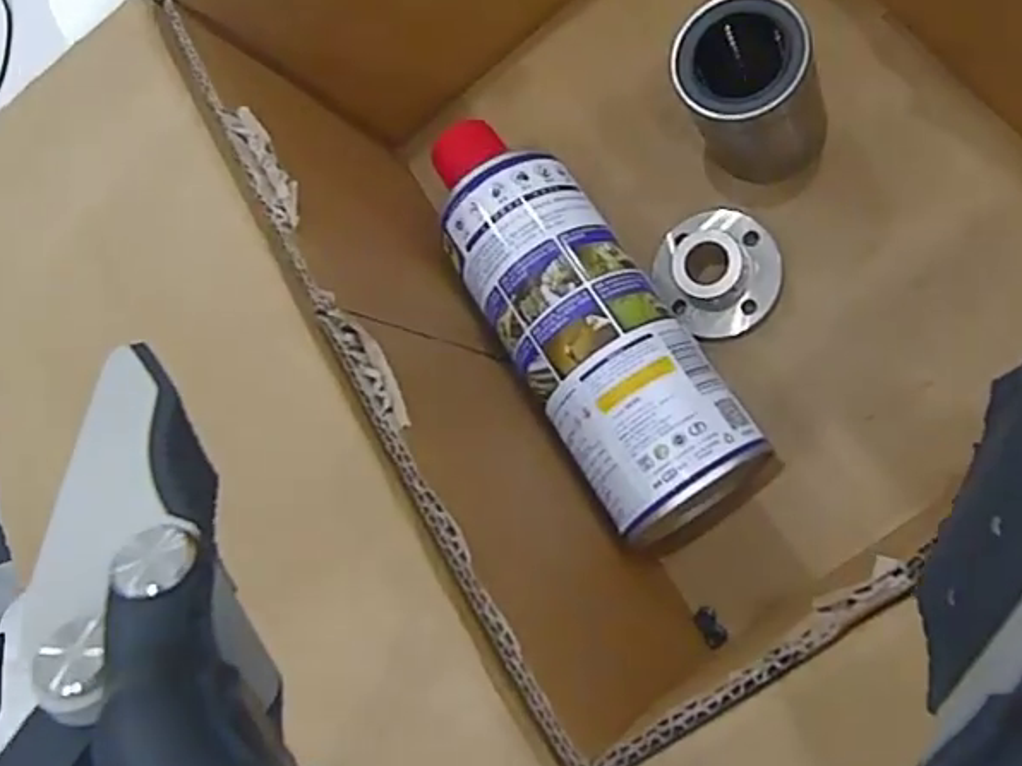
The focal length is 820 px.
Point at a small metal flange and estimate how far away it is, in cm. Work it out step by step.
Position in the image: (719, 266)
Edge pixels: (685, 223), (761, 324)
Size in the image = sqrt((761 - 685)**2 + (324 - 223)**2) = 126 px
Actual size ~ 5.4 cm
Depth = focal length * actual size / size in the image = 820 * 5.4 / 126 = 35.1 cm
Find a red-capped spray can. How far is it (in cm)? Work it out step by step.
Position in the image: (597, 345)
Edge pixels: (513, 369), (646, 275)
Size in the image = sqrt((646 - 513)**2 + (369 - 275)**2) = 163 px
Actual size ~ 6.3 cm
Depth = focal length * actual size / size in the image = 820 * 6.3 / 163 = 31.7 cm
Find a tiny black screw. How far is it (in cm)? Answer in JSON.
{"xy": [705, 619], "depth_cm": 32.5}
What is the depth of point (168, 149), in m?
0.27
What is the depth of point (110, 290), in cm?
25.7
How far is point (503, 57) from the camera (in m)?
0.41
